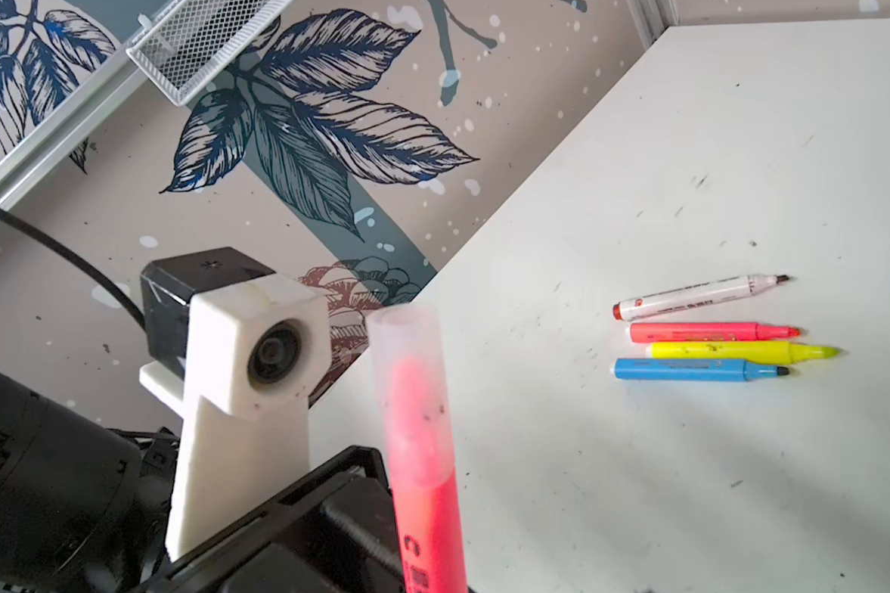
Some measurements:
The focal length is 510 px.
With view-space z negative in front of the camera, would the translucent pen cap at x=413, y=412 or the blue pen at x=711, y=371 have a z of greater magnitude? Answer the translucent pen cap at x=413, y=412 or the blue pen at x=711, y=371. Answer: the blue pen
After turning the printed photo 180 degrees, which side of the blue pen at x=711, y=371 is the translucent pen cap at x=413, y=412 on, left or right? Answer: right
Counting sideways only, which of the yellow pen at x=761, y=352 or the translucent pen cap at x=413, y=412 sits farther from the right side of the frame? Answer: the translucent pen cap
Counting pixel columns from the left edge, does the blue pen at x=711, y=371 come after the middle column? Answer: yes
